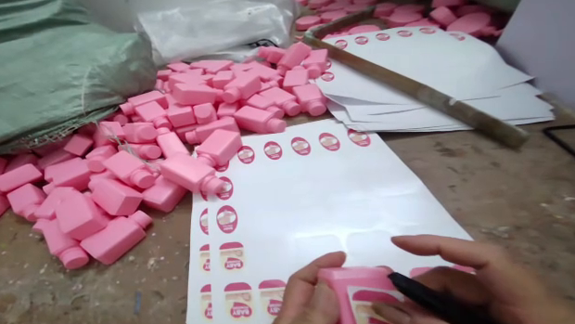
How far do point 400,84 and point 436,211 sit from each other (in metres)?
0.311

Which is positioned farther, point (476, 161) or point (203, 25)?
point (203, 25)

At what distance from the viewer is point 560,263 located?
0.331 metres

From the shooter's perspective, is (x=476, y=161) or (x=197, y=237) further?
(x=476, y=161)

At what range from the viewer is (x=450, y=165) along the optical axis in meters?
0.429

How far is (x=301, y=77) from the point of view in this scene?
0.578 metres

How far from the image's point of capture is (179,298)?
28.1cm

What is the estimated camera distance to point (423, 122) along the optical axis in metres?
0.489

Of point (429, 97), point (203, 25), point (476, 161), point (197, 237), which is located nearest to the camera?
point (197, 237)

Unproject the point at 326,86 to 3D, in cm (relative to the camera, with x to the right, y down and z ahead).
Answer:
(6.2, -18.7, 58.5)

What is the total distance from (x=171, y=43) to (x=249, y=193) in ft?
1.966

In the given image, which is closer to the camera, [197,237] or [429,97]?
[197,237]

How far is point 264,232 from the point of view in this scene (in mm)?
319

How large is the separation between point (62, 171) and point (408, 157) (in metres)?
0.525

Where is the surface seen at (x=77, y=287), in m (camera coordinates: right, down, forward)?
(-0.244, 0.197, 0.284)

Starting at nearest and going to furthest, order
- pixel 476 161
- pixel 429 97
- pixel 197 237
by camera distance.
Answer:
pixel 197 237 → pixel 476 161 → pixel 429 97

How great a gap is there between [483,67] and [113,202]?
2.035ft

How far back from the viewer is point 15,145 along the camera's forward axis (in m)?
0.372

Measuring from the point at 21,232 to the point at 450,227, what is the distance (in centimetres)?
54.6

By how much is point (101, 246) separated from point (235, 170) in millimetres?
211

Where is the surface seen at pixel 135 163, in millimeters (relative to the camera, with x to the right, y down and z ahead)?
(-209, 3, 359)

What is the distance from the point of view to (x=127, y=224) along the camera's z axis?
0.318m

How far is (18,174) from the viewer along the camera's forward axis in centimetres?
37.2
